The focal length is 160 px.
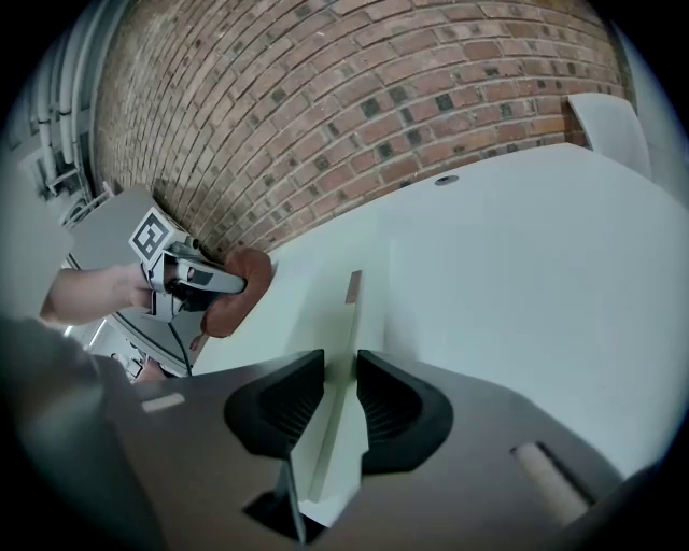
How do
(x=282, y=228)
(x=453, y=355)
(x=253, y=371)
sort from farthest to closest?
(x=282, y=228) → (x=453, y=355) → (x=253, y=371)

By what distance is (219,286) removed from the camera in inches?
7.93

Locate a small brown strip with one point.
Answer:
(353, 286)

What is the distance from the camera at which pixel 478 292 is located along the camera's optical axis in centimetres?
13.7

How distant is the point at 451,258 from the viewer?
18.3 centimetres

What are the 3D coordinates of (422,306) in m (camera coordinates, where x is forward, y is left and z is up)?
(0.165, -0.087, -0.036)

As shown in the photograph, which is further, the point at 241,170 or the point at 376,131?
the point at 241,170

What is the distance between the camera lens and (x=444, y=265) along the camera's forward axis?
0.184 m

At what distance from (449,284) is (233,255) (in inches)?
11.68

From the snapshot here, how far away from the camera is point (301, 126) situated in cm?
35.3

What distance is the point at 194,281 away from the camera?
181mm

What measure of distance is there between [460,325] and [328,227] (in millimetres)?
446

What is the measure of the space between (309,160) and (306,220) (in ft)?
0.676

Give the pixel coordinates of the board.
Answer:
[323, 291]

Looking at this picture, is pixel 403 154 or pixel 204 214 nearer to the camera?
pixel 403 154

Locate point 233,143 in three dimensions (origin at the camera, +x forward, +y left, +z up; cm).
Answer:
(39.3, 36.4, 42.9)

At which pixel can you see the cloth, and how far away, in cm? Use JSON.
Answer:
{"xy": [254, 292], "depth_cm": 24.0}

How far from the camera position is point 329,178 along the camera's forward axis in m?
0.452

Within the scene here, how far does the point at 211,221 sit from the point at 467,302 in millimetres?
949

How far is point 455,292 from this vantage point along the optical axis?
0.500ft
